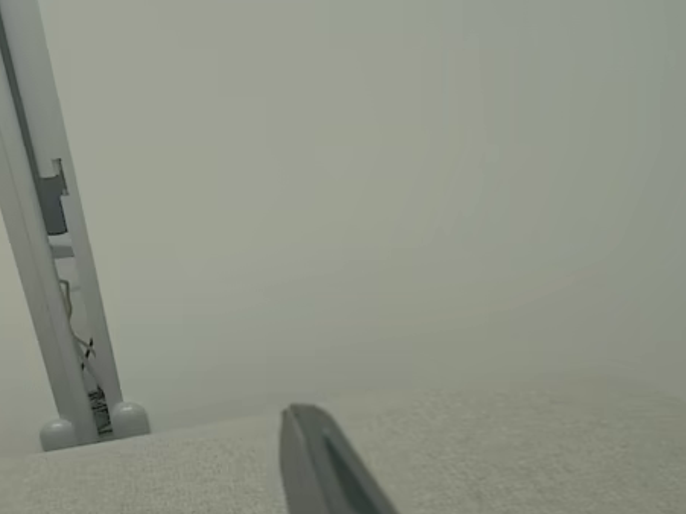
camera range to point (332,41): 0.69 metres
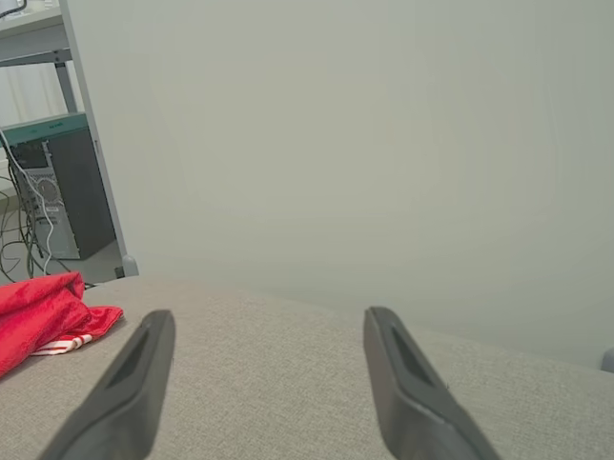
camera range to the garment at (2,330): 0.43 metres
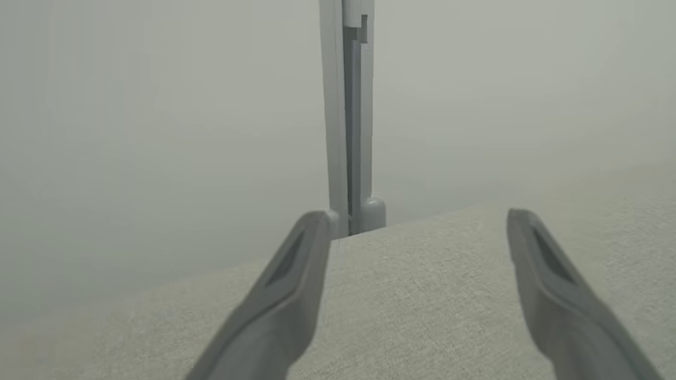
camera range to the upright grey metal post at (348,27): 0.57 metres
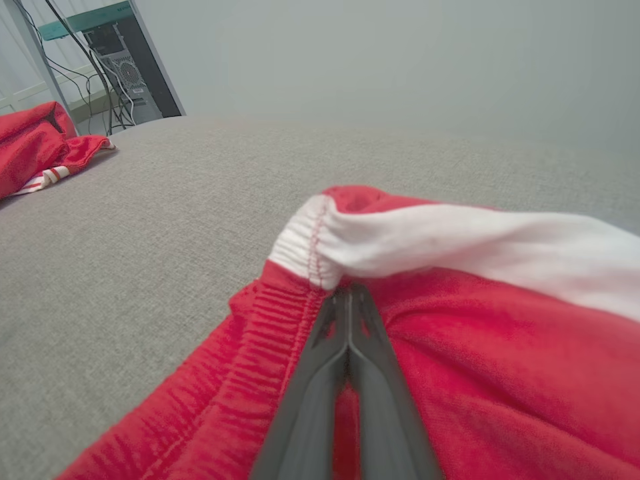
camera range to point (159,102): 1.37 metres
